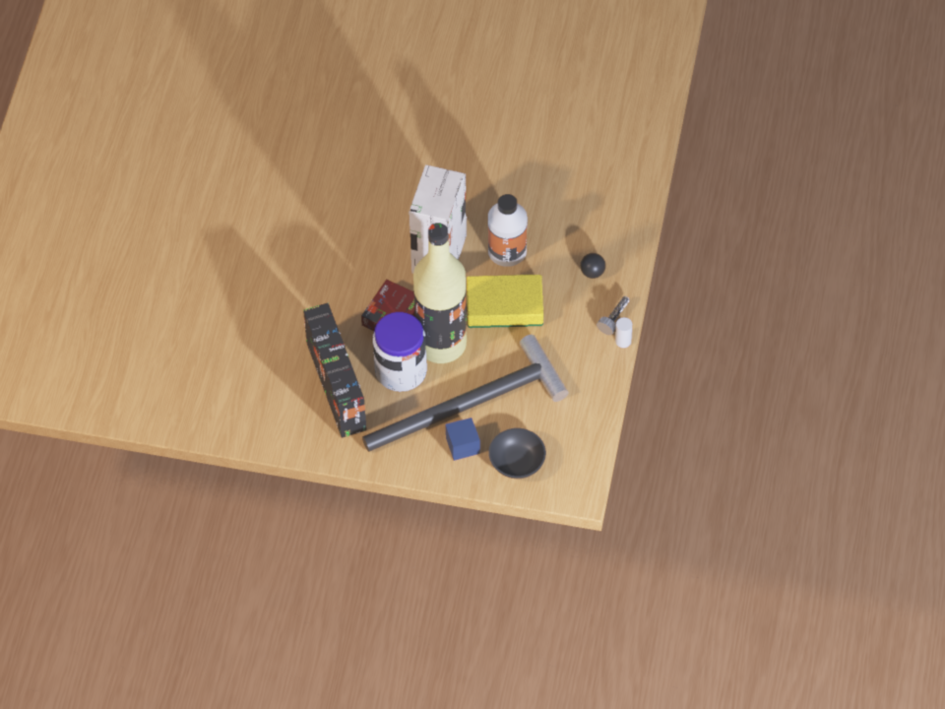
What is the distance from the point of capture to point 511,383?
183.03 inches

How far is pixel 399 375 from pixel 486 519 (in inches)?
35.70

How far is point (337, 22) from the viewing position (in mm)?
5036

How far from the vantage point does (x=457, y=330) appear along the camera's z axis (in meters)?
4.63

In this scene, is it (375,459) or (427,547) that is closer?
(375,459)

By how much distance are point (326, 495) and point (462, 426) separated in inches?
37.93

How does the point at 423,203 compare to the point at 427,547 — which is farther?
the point at 427,547

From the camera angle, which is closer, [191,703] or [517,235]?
[517,235]

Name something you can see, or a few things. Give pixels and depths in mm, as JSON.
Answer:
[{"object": "bottle", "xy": [441, 298], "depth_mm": 4542}, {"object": "bolt", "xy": [608, 322], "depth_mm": 4699}]

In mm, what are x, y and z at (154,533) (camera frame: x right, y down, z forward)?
(-560, 314, 5474)

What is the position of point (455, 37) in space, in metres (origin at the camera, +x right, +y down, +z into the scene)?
(-0.028, -0.510, 5.018)

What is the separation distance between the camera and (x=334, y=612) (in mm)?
5390

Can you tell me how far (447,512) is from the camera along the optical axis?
5.49 metres

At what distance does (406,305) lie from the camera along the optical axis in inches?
185.63

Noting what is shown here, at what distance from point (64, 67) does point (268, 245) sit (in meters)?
0.48

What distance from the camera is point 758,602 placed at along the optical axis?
212.36 inches

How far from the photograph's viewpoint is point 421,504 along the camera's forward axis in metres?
5.50

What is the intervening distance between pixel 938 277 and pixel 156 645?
1.59 meters
